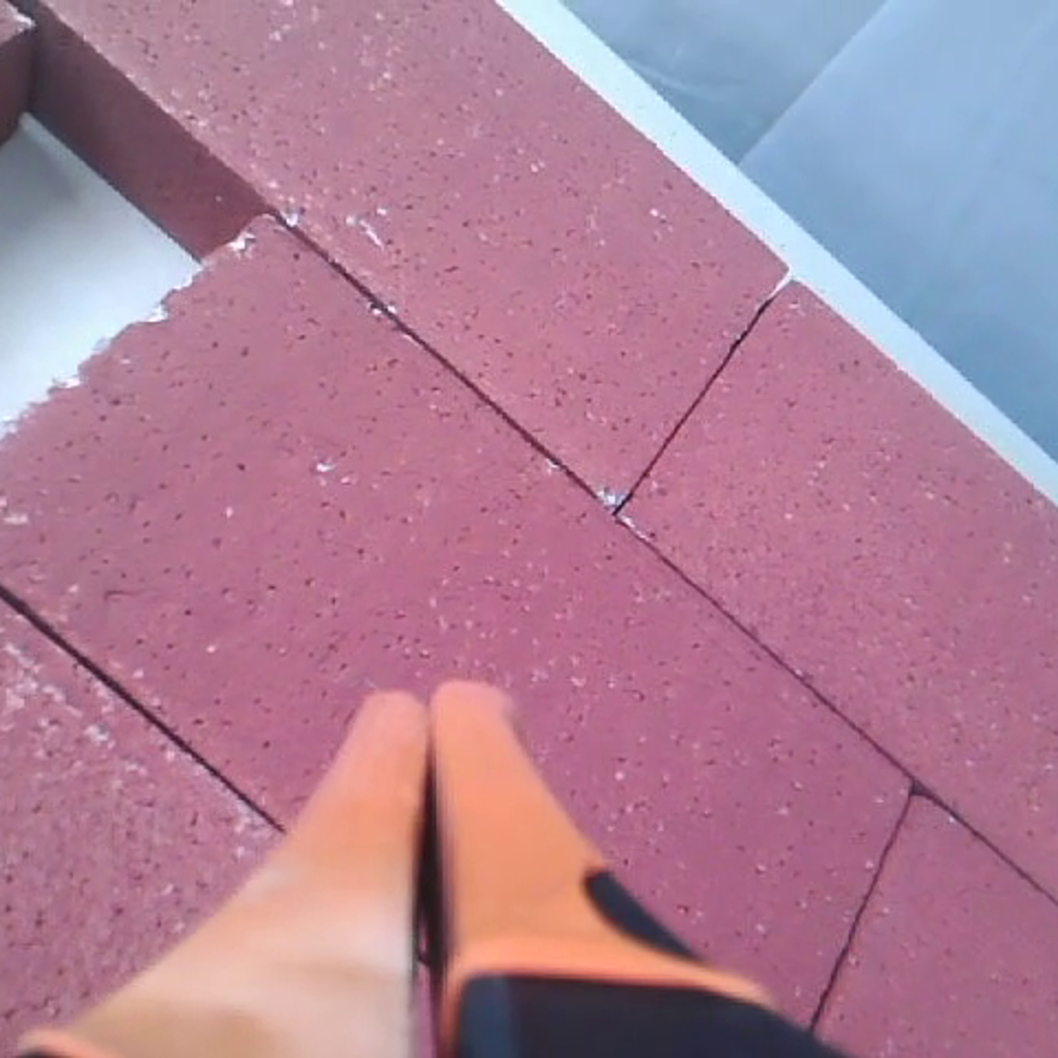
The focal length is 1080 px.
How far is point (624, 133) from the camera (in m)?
0.350
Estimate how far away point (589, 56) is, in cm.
42.9
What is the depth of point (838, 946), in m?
0.275
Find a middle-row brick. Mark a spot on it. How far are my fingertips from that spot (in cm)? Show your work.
Where the fingertips would meet: at (437, 772), depth ~ 12.0 cm
Middle-row brick: at (402, 574), depth ~ 27.0 cm
Ahead = object depth - fingertip depth = 27.0 - 12.0 = 15.0 cm
Right of the fingertips ~ -0.9 cm
Down from the fingertips ~ -1.0 cm
Total distance = sqrt(ahead**2 + right**2 + down**2) = sqrt(15.0**2 + (-0.9)**2 + (-1.0)**2) = 15.1 cm
